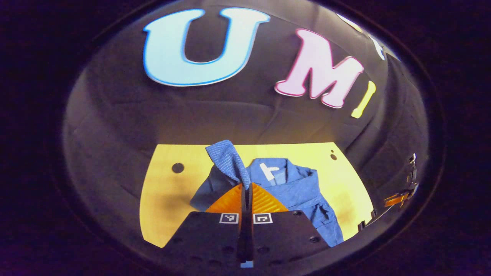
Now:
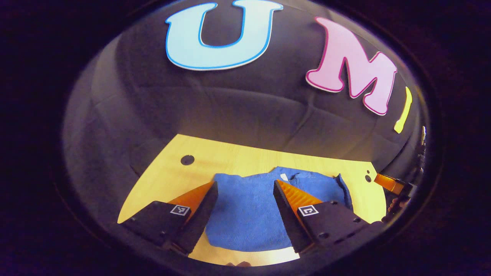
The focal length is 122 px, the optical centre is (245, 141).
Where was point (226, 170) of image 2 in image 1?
hidden
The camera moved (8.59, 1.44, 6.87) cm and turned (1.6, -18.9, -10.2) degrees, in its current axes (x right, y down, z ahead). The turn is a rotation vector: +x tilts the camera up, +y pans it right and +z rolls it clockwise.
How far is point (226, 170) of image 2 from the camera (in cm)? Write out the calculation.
Match in image 1: hidden, so can't triangulate
Depth ≈ 41.9 cm
